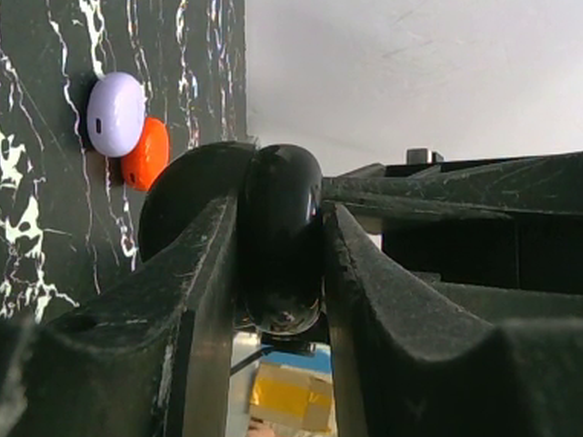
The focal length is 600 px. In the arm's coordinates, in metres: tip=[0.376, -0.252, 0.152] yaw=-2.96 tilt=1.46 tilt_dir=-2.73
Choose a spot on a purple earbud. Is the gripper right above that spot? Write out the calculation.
Purple earbud: pixel (117, 106)
Where the gripper would land: left of the picture
Error right in the picture ≈ 0.156 m
Error up in the picture ≈ -0.084 m
Picture right, in the arm's axes = (cos(yaw), sin(yaw)) = (cos(-2.96), sin(-2.96)) = (-0.984, -0.181)
Picture up, in the arm's axes = (-sin(yaw), cos(yaw)) = (0.181, -0.984)
Move = error right * picture right + error up * picture up = 0.156 * (-0.984, -0.181) + (-0.084) * (0.181, -0.984) = (-0.169, 0.054) m
New position = tip + move = (0.376, -0.252) + (-0.169, 0.054) = (0.207, -0.198) m
Distance to move = sqrt((-0.169)^2 + 0.054^2) = 0.177 m
Lined up (within 0.02 m)? 0.177 >= 0.02, so no
